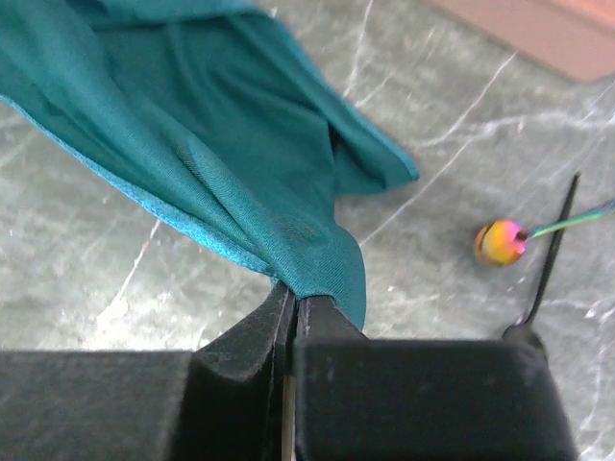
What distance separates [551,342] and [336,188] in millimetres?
254

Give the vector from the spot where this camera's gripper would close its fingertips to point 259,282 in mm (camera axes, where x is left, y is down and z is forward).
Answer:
(41, 28, 222)

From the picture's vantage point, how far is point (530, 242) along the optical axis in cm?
39.3

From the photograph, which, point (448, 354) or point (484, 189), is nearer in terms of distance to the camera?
point (448, 354)

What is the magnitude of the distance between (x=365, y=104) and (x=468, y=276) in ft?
0.615

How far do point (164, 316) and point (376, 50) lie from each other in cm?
30.9

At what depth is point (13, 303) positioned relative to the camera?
35.4 cm

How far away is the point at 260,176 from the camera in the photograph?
33.8 cm

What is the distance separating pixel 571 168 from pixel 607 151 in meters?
0.044

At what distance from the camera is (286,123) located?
363 mm

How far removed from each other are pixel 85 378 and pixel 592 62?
452 millimetres

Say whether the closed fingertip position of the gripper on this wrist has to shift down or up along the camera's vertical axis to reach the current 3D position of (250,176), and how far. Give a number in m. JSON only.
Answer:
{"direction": "up", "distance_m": 0.061}

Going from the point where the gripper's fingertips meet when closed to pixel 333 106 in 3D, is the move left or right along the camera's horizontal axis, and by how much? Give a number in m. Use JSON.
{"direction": "right", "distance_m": 0.025}

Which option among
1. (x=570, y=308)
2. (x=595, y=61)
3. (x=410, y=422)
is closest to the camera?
(x=410, y=422)

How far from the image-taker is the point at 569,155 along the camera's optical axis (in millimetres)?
400

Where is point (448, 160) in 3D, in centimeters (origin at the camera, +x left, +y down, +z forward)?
(-13.3, -6.6, 39.0)

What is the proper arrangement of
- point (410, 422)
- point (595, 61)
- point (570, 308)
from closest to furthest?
point (410, 422)
point (595, 61)
point (570, 308)

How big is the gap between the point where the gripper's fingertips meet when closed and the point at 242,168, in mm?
207

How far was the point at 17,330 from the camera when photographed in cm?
35.4

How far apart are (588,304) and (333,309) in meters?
0.400

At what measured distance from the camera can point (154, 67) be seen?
360 millimetres

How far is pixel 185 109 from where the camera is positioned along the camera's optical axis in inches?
13.99

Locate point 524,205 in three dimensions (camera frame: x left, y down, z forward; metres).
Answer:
(-0.209, -0.025, 0.394)

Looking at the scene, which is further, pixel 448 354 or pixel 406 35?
pixel 406 35

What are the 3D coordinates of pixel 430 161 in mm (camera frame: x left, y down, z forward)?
(-115, -65, 389)

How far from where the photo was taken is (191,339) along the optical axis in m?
0.365

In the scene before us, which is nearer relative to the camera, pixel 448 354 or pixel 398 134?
pixel 448 354
